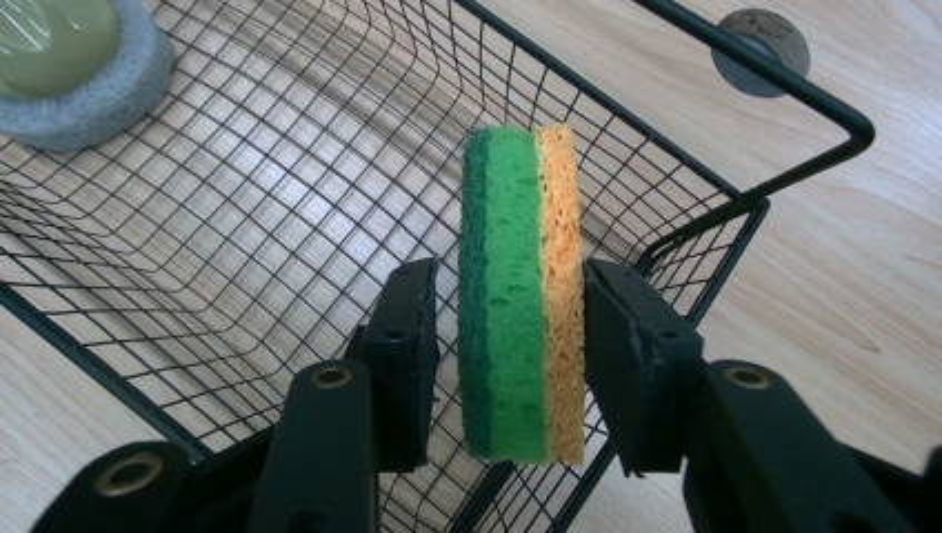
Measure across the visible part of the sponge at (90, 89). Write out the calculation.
True size ~ 7.1 cm
Edge pixels: (28, 143), (159, 30)
Size in the image = sqrt((159 - 28)**2 + (143 - 30)**2) = 173 px
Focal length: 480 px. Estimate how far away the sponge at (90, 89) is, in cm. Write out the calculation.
Depth = focal length * true size / size in the image = 480 * 7.1 / 173 = 19.7 cm
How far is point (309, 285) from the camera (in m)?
0.202
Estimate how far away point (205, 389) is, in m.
0.192
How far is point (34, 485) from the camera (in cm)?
18.3
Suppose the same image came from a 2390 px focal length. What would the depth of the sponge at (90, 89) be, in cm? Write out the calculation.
Depth = focal length * true size / size in the image = 2390 * 7.1 / 173 = 98.1 cm
